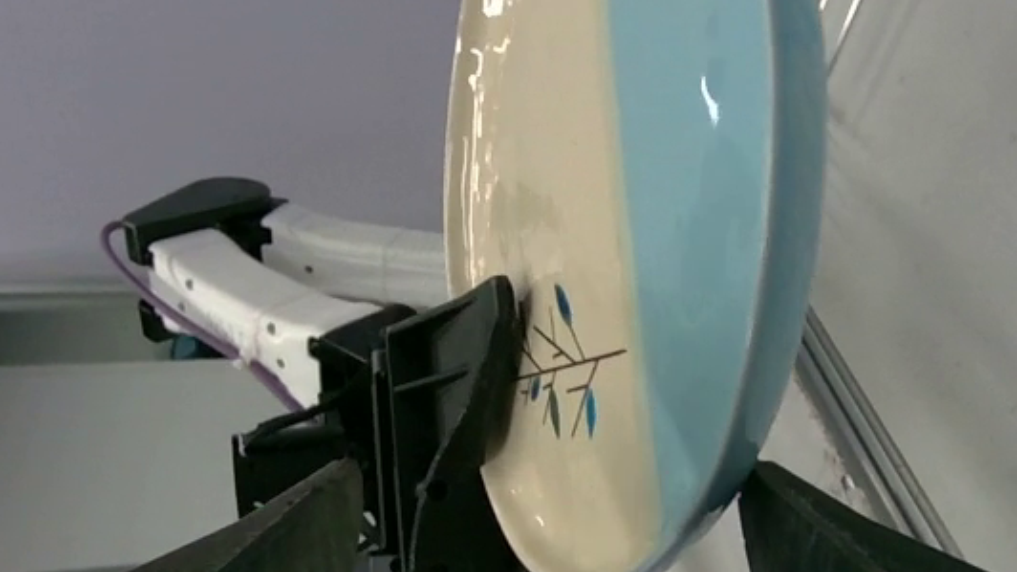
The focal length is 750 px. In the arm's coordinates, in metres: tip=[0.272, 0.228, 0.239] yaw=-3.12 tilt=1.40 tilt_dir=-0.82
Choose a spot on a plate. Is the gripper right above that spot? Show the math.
Plate: at (624, 180)
Where the gripper would land: (668, 468)
Gap right in the image ~ -0.021 m
Gap up in the image ~ 0.063 m
Image right, in the arm's axes = (cos(yaw), sin(yaw)) = (cos(-3.12), sin(-3.12)) = (-1.000, -0.022)
Image up, in the arm's axes = (-sin(yaw), cos(yaw)) = (0.022, -1.000)
Move = gap right * image right + gap up * image up = -0.021 * (-1.000, -0.022) + 0.063 * (0.022, -1.000) = (0.022, -0.063) m
Goal = tip + move = (0.272, 0.228) + (0.022, -0.063) = (0.294, 0.165) m
Length of the move = sqrt(0.022**2 + (-0.063)**2) = 0.067 m
Lined up (within 0.02 m)? 0.067 >= 0.02, so no
